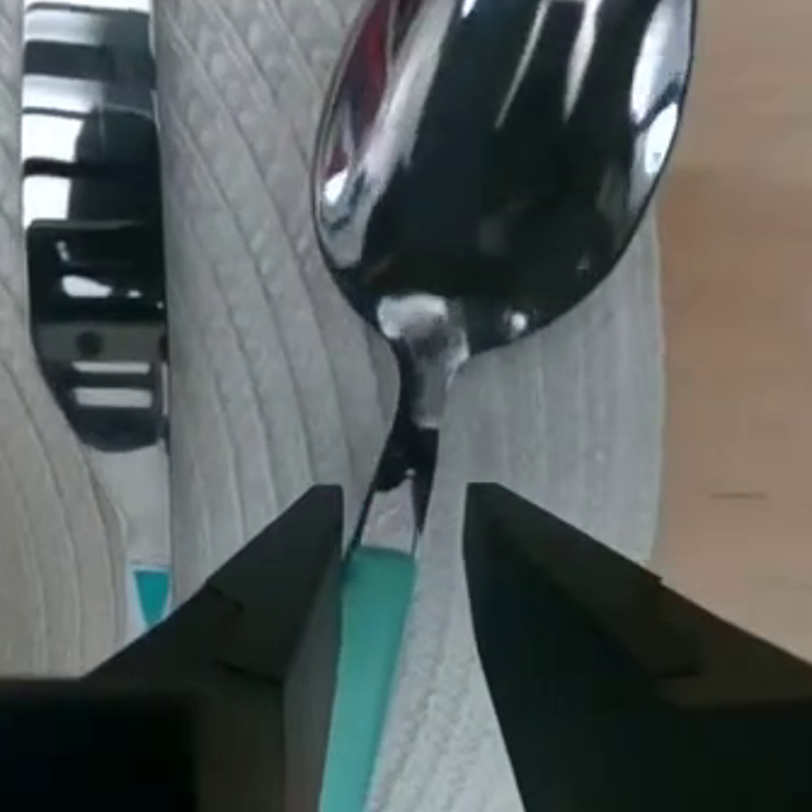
In the horizontal range covered by the teal handle at (372, 619) and the teal-handled spoon at (502, 107), is the teal-handled spoon at (502, 107) at the left or right end? Return JSON. -> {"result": "right"}
If someone behind the camera can't find the teal-handled spoon at (502, 107), should I say check to the left or right of the knife at (86, 183)? Return JSON. -> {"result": "right"}
From the camera's view, to catch the teal handle at (372, 619) before it topples sideways into the knife at (86, 183), put the support on its left or right side? Return JSON. -> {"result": "left"}
